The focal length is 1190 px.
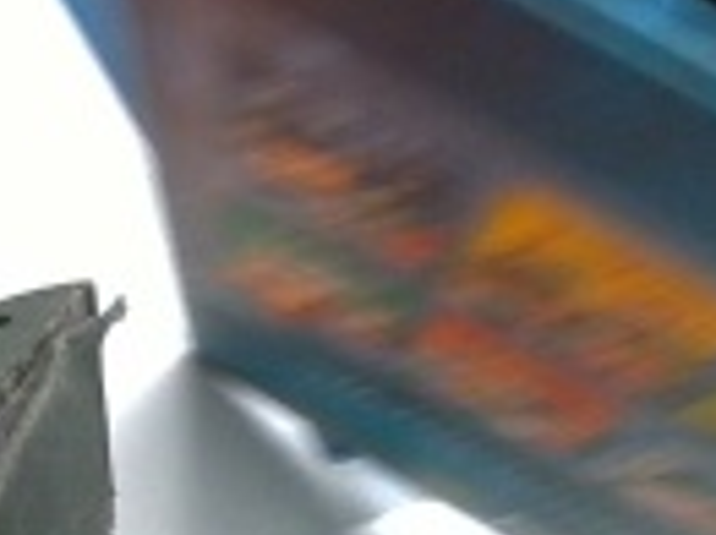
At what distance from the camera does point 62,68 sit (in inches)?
18.07

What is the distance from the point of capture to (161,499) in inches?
14.01

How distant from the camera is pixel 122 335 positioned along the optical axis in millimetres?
388

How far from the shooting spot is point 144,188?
44.7 cm

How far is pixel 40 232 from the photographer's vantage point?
39.3 centimetres

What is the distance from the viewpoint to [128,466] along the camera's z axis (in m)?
0.35

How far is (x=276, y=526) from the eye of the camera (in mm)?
382

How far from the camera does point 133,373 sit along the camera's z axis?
380 mm
